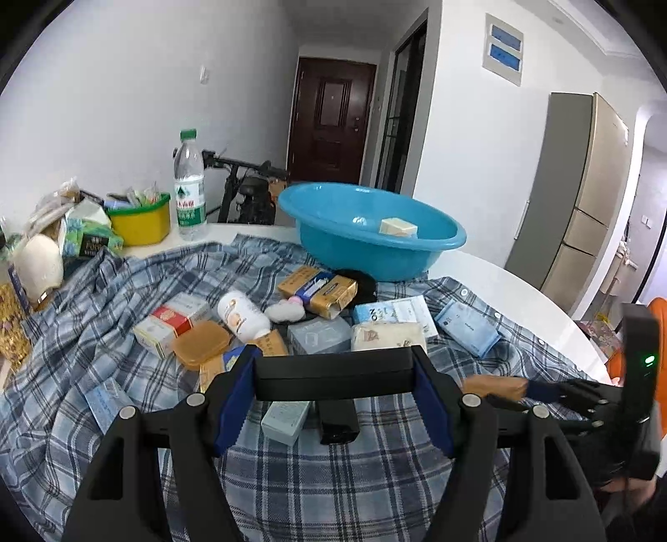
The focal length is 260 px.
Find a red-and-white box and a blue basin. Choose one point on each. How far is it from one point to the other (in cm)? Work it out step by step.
Red-and-white box: at (173, 323), depth ≈ 23.9 cm
Blue basin: at (375, 254), depth ≈ 34.4 cm
Offset across the image ≈ 24.7 cm
Depth offset = 34.4 − 23.9 = 10.5 cm
Distance = √(offset across the image² + depth offset²) = √(24.7² + 10.5²) = 26.8 cm
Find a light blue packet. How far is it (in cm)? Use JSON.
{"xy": [466, 327], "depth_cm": 30.1}
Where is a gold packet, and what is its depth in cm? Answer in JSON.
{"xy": [318, 292], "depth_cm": 29.5}
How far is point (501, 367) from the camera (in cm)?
24.6
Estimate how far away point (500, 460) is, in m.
0.163
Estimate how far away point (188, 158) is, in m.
0.375
